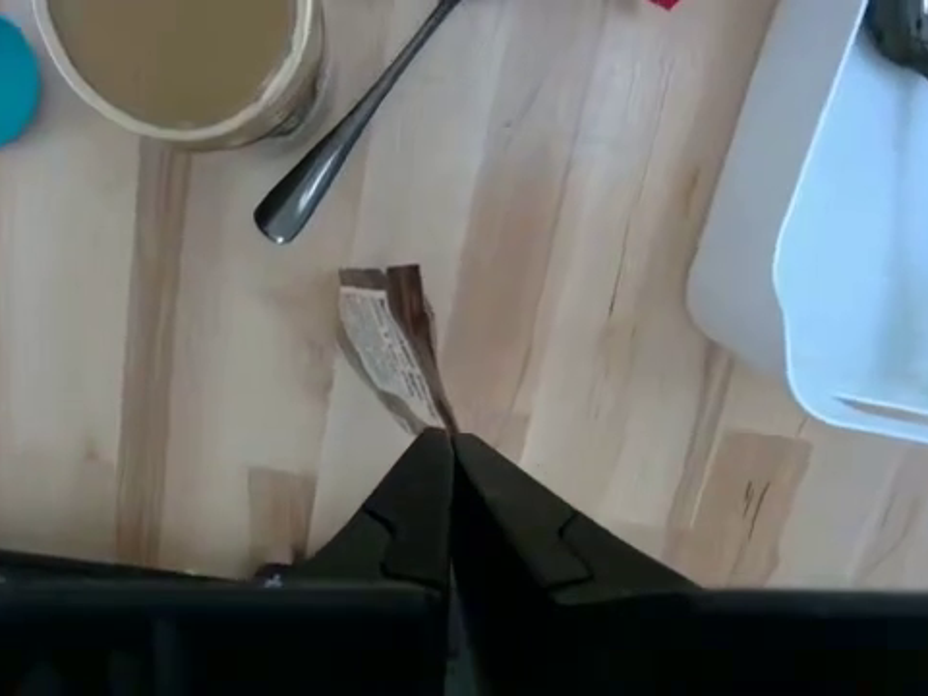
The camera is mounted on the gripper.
To line up with the gripper, the white bin at pixel 884,290 should be shifted sideways, as seen in the image, to the left.
Vertical direction of the white bin at pixel 884,290 from the cup at pixel 178,70 in the frame: down
Looking at the cup at pixel 178,70, you'd find the gripper off to the right in this shot.
Against the white bin at pixel 884,290, in depth from the camera, the cup at pixel 178,70 is closer.
